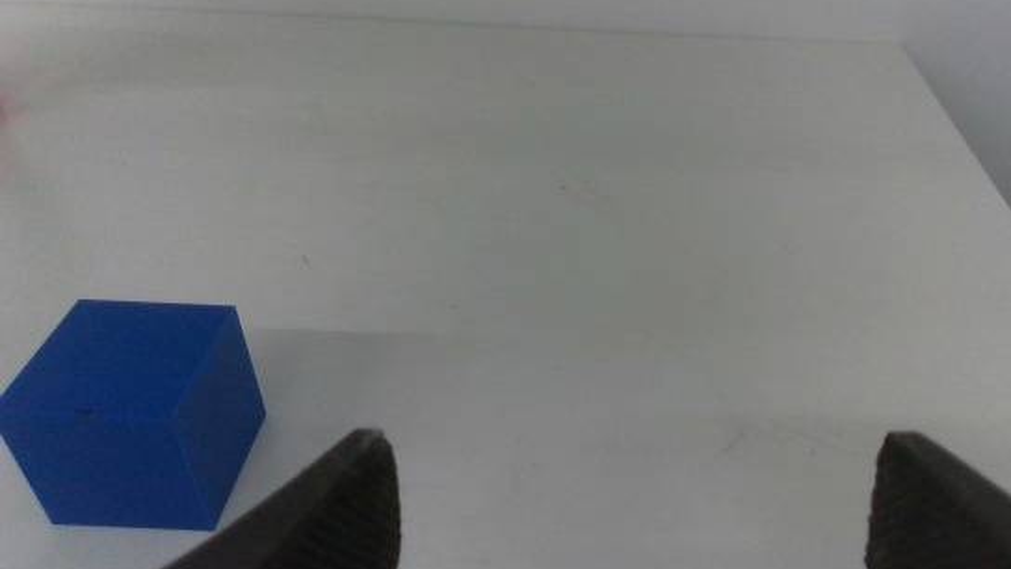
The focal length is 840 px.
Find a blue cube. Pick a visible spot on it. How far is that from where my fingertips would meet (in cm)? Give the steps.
Where the fingertips would meet: at (641, 484), depth ≈ 11.9 cm
Blue cube: at (136, 415), depth ≈ 23.8 cm
Forward = object depth - fingertip depth = 23.8 - 11.9 = 11.9 cm
Right of the fingertips ≈ -13.6 cm
Down from the fingertips ≈ 1.2 cm
Distance = √(forward² + right² + down²) = √(11.9² + (-13.6)² + 1.2²) = 18.1 cm
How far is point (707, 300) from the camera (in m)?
0.372
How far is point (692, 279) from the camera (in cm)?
38.3
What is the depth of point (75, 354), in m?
0.256
